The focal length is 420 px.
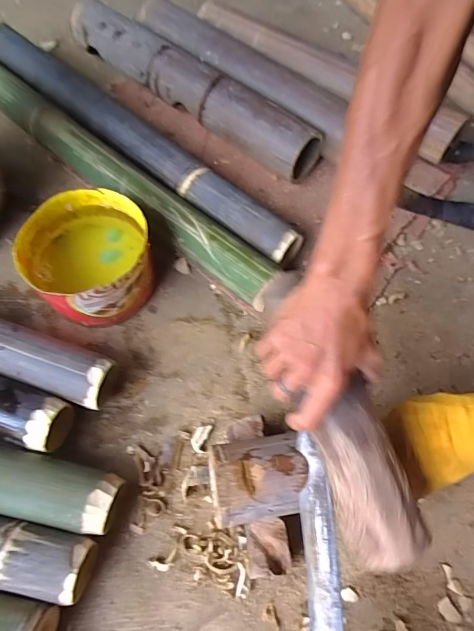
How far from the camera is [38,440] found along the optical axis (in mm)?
452

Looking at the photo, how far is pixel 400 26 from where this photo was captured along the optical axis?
10.32 inches

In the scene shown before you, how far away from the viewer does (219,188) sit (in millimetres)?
596

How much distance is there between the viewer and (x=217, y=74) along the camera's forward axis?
0.661 meters

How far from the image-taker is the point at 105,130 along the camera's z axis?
0.654 m

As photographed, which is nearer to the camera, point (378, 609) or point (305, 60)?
point (378, 609)

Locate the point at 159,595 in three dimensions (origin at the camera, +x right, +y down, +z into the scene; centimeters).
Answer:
(-8.1, 29.4, 43.2)

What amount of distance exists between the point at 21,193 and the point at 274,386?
52.0 centimetres

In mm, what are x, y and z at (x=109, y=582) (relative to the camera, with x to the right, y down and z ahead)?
(-134, 281, 434)

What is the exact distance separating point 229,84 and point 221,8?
0.694ft

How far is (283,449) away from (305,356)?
0.124 metres

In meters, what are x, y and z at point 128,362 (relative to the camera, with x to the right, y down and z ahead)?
(-0.142, 0.062, 0.551)

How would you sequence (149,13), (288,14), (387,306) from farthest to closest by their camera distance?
(288,14)
(149,13)
(387,306)

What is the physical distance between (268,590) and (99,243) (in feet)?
1.560

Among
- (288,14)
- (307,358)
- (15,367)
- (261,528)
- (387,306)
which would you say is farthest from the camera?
(288,14)

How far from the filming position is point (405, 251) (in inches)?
25.04

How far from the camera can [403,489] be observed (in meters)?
0.339

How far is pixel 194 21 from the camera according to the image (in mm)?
734

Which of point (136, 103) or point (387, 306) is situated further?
point (136, 103)

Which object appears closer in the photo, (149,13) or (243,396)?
(243,396)

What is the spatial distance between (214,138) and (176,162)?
5.12 inches

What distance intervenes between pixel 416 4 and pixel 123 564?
0.540m

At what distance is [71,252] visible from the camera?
567 millimetres
